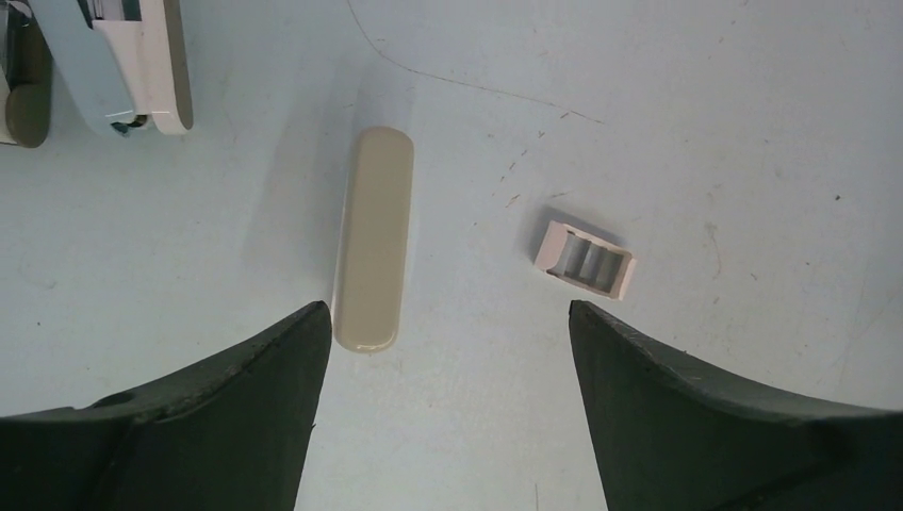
* **forward reach from the gripper tips to the stapler located at column 114, row 37:** 10.6 cm
